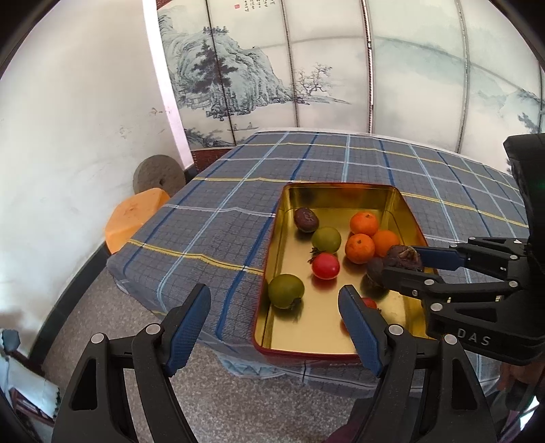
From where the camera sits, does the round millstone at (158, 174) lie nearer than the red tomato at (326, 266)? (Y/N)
N.
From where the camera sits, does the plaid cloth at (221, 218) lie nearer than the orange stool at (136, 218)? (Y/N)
Y.
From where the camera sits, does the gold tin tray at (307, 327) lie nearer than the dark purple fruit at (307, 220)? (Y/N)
Y.
